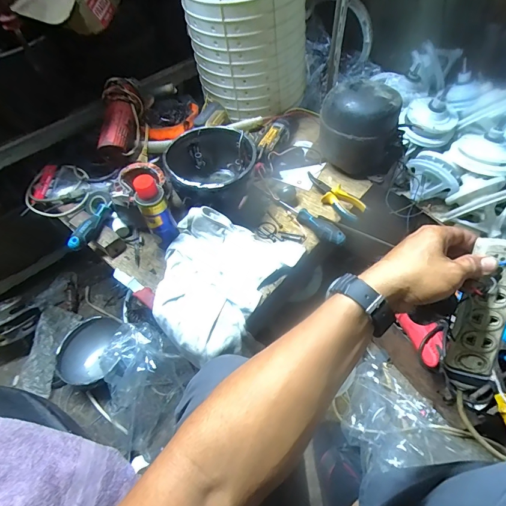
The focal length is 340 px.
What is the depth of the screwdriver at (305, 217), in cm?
69.5
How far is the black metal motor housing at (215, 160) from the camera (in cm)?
69.7
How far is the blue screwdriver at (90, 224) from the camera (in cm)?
66.4
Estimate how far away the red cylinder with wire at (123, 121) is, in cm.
75.4
